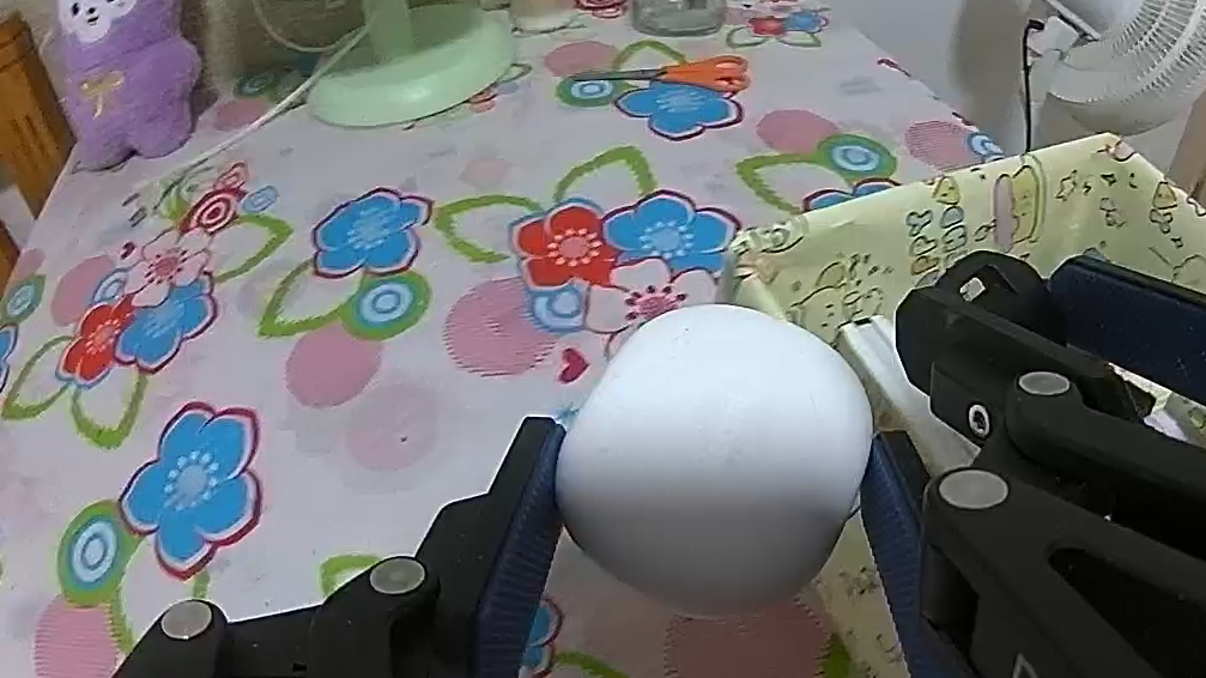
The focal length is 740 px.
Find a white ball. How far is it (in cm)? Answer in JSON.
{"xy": [711, 461], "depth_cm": 10.5}
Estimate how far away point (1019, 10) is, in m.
0.879
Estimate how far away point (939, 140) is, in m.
0.462
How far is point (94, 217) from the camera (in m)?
0.411
